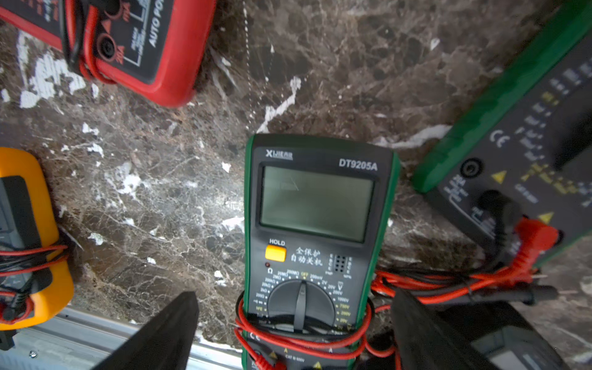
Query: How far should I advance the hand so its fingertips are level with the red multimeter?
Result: 0.061 m
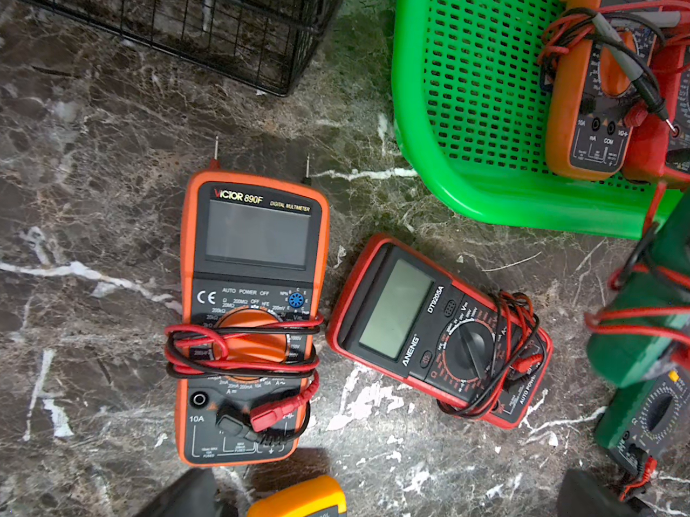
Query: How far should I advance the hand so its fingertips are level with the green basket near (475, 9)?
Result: 0.265 m
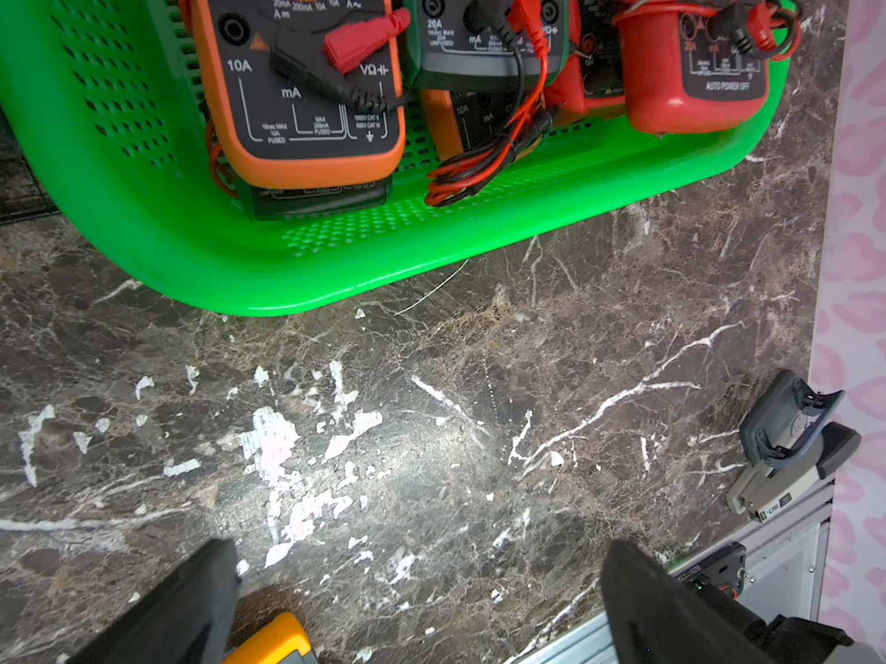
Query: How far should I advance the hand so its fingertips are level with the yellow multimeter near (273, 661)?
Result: 0.066 m
